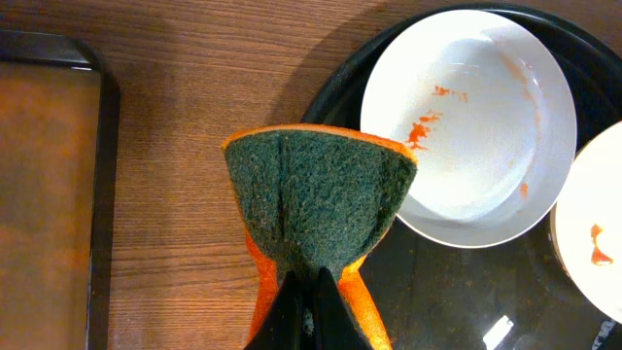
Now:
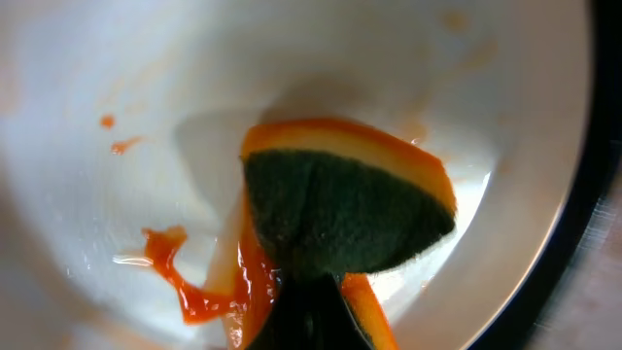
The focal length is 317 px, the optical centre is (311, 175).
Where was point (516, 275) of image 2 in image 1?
out of view
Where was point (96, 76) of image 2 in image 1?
[488, 225]
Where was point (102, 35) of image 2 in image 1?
[498, 214]
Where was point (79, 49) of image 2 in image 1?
[490, 216]
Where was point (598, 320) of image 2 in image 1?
out of view
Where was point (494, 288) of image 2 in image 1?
out of view
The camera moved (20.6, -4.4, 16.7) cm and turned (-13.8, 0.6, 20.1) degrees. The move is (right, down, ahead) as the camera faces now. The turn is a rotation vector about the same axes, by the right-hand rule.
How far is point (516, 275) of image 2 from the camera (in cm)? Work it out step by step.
Same point in image 1: out of view, so can't triangulate
Depth ≈ 13.5 cm
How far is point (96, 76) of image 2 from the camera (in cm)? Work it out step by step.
Same point in image 1: (488, 225)
Lens distortion: small
Corrected for the turn = (488, 225) rotated by (13.8, -0.6, -20.1) degrees = (479, 86)
Parallax in x = 479 - 96 = 383 px
Pixels from centre = 479 - 311 = 168 px
Depth = (focal length × move right - pixels from centre × move ahead) / parallax = (317 × 20.6 - 168 × 16.7) / 383 = (6530.2 - 2805.6) / 383 = 3724.6 / 383 = 9.7 cm
